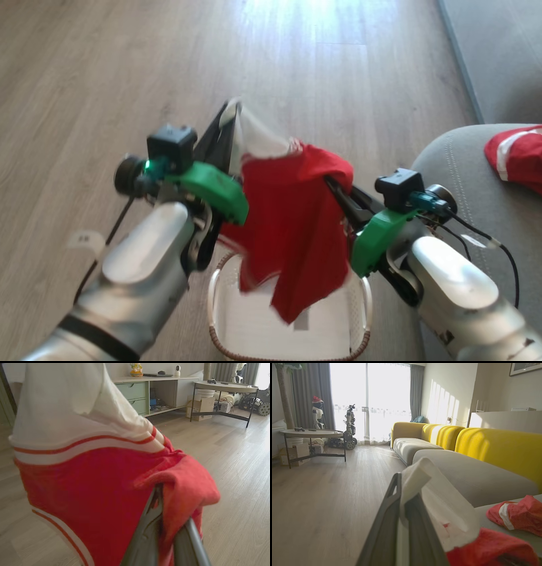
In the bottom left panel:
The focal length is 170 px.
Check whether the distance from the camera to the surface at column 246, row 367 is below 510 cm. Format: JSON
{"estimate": true}
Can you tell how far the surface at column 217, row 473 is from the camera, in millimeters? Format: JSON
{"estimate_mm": 1117}
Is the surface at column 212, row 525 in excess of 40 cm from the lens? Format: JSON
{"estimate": true}
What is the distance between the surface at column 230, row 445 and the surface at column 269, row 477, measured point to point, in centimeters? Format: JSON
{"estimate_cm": 55.0}
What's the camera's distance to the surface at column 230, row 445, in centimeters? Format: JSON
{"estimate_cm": 150.9}
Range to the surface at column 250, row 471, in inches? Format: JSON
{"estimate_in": 43.6}
